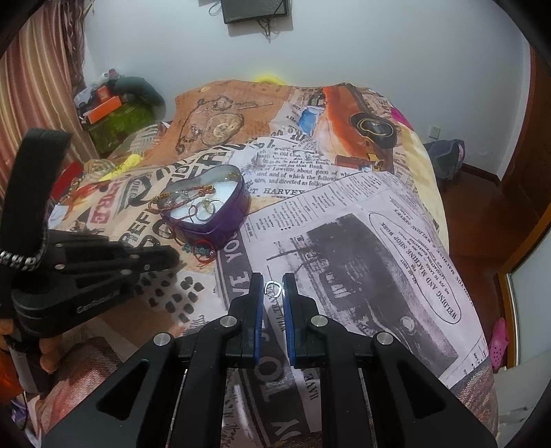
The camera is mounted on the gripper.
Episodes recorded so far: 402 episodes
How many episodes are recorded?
402 episodes

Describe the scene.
A bed with a printed cover stands in a room with pale walls, and a purple container holding some jewellery-like items sits on it. A black gripper reaches in from the left and bottom edges. There are curtains at the left and a brown door at the right.

How far off is the point seen at (227, 224) from whoever took this picture?
about 196 millimeters

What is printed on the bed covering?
It has a newspaper-style print with columns of text and pictures.

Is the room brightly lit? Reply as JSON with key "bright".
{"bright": true}

Using depth, how far is the point seen at (227, 224) from the bedspread seen at (344, 241)?
about 108 millimeters

